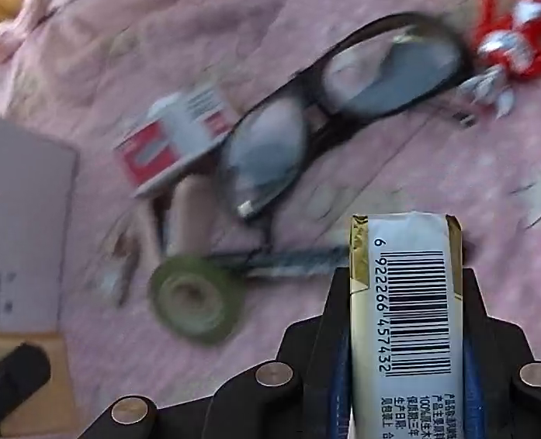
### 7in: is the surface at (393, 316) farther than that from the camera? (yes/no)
no

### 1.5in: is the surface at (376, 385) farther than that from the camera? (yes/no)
yes

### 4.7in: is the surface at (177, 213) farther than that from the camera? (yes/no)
yes

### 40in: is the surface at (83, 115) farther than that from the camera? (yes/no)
no

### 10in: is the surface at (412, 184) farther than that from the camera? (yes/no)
no

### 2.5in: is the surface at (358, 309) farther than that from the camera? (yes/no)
yes

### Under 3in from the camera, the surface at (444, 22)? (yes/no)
no

